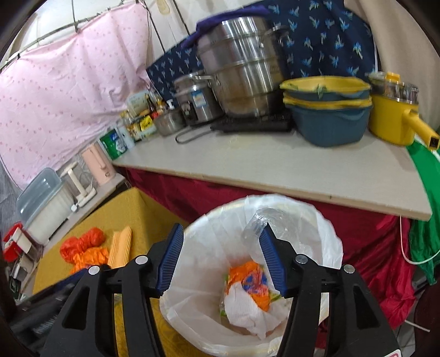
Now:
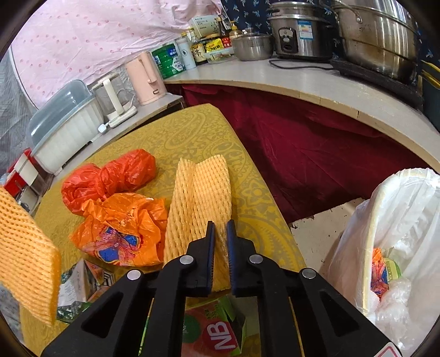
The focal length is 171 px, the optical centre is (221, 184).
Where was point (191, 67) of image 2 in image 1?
[131, 147]
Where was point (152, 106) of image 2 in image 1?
[107, 186]
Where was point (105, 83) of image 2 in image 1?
[69, 172]
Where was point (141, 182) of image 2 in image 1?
[98, 243]
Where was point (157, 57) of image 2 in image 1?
[104, 142]
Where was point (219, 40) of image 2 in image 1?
[149, 117]
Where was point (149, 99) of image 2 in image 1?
[104, 180]
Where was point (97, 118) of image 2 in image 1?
[68, 200]
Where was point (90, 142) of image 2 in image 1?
[67, 219]
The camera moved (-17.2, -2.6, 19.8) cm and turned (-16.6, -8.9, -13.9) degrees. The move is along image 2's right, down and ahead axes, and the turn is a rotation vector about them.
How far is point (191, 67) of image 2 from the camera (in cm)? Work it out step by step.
Same point in image 1: (131, 147)
Lens distortion: too large to triangulate
Depth by eye ~ 74.9 cm
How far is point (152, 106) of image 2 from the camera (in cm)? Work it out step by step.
Same point in image 1: (107, 186)
Lens distortion: too large to triangulate
Depth by eye ~ 61.7 cm
